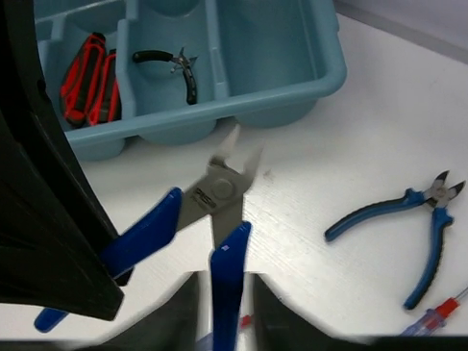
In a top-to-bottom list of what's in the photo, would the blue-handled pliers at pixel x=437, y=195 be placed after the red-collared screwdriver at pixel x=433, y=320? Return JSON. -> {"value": "no"}
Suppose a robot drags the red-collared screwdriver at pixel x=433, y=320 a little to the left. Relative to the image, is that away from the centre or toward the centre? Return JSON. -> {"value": "toward the centre"}
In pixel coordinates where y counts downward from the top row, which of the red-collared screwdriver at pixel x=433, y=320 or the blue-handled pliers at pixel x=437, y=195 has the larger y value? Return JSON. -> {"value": "the red-collared screwdriver"}
